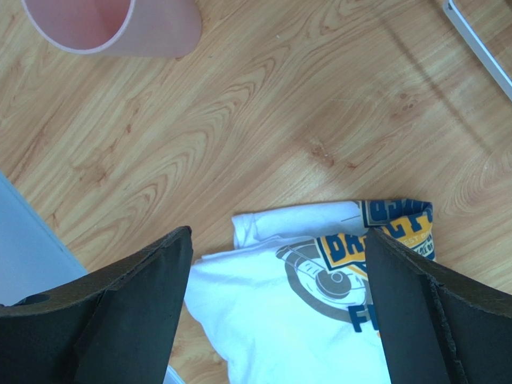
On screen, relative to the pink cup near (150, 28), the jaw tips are lower.
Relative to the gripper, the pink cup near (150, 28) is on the left.
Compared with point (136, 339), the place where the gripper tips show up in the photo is higher.
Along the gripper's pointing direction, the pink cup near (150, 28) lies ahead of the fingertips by 6.6 in.
